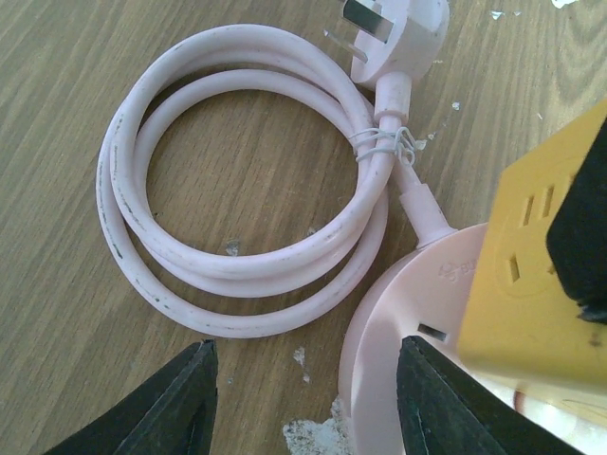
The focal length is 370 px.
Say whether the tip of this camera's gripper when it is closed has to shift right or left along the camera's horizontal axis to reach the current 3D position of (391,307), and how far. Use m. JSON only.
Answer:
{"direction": "right", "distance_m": 0.024}

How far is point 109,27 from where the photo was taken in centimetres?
14.8

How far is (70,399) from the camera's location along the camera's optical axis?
0.12 meters

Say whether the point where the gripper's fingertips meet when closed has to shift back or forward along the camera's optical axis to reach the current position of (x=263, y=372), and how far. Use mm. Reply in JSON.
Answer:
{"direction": "forward", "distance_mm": 27}

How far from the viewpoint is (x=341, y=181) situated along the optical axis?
0.14m

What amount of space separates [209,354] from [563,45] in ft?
0.61

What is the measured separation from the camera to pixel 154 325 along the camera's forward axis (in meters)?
0.12

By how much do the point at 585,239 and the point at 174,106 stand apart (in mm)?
131

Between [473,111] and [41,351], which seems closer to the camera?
[41,351]

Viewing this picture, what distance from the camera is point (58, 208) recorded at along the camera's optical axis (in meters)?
0.13

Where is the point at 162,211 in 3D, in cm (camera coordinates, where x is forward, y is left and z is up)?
(13.2, 5.0, 0.7)

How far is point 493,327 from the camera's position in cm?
7.8

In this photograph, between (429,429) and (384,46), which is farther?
(384,46)

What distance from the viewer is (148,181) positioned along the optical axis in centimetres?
13.4

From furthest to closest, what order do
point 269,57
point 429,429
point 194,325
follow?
point 269,57, point 194,325, point 429,429

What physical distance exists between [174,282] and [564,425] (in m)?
0.12

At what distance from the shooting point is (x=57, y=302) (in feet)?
0.41

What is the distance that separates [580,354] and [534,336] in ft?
0.03

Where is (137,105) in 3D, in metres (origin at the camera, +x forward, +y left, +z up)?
(0.129, 0.057, 0.044)

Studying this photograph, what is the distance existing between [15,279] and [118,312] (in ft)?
0.12

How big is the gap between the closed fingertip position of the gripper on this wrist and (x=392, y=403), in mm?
27

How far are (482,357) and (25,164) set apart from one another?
158mm

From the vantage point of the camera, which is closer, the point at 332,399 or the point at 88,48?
the point at 332,399

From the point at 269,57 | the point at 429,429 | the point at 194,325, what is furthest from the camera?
the point at 269,57

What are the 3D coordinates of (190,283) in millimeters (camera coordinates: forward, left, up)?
(122, 37, -17)

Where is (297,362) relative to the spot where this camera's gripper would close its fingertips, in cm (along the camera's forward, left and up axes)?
(2.8, 0.2, -0.9)

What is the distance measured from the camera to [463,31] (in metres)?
0.16
